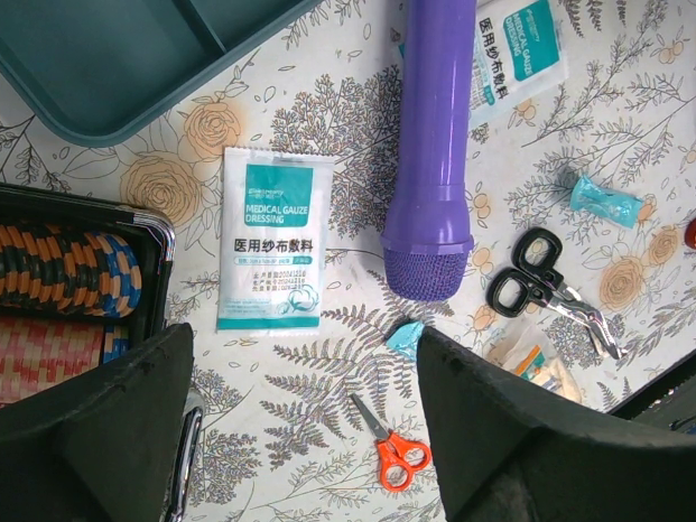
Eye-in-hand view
- Does the gauze sachet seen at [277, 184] appear on the left or right relative to the tool tip?
- left
- Does the tray seen at [102, 62] appear on the left or right relative to the tool tip?
- left
- Does the purple plastic torch-shaped cylinder appear on the left or right relative to the tool tip?
- right
- How much more forward travel do the fingers need to be level with the tray seen at [102, 62]?
- 12.9 centimetres
- What's the approach-axis offset to the gauze sachet from the fingertips?
- 11.7 centimetres
